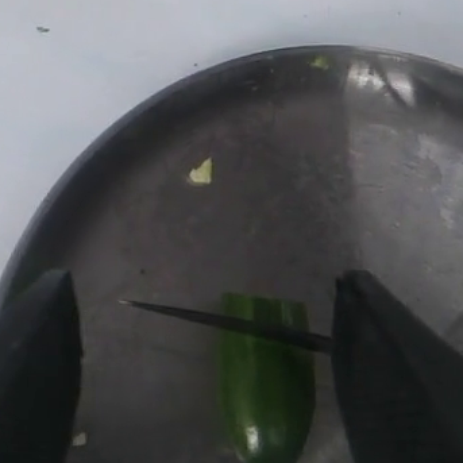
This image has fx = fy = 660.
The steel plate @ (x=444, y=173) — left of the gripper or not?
No.
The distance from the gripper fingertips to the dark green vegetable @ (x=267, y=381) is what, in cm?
9.2cm.
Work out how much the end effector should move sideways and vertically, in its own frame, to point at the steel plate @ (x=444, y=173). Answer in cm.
9.5cm to the right / 3.2cm down.
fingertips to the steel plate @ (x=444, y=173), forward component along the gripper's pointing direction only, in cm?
14.1cm.
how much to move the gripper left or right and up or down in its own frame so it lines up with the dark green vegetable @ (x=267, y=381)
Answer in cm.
1.9cm to the right / 6.6cm down.
